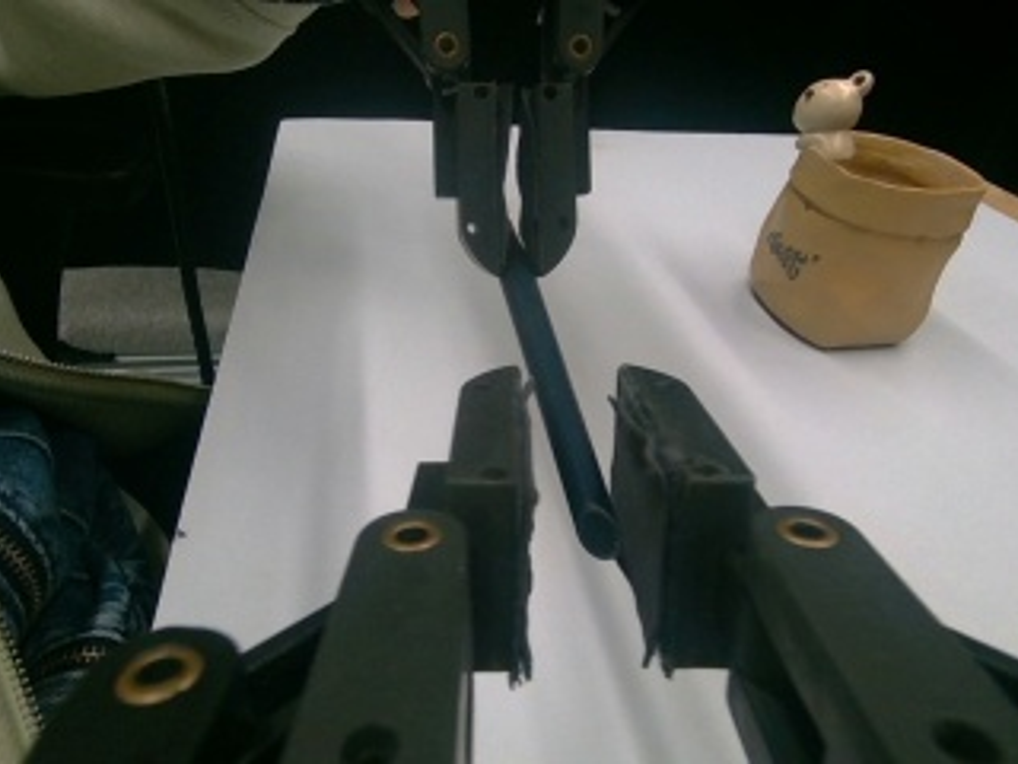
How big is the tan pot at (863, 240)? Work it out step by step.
Physical size ≈ 10.5 cm
Edges: (809, 342), (904, 144)
Size in pixels = sqrt((904 - 809)^2 + (342 - 144)^2) = 220 px
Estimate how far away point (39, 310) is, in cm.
43.6
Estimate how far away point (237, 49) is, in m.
0.278
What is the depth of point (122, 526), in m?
0.288
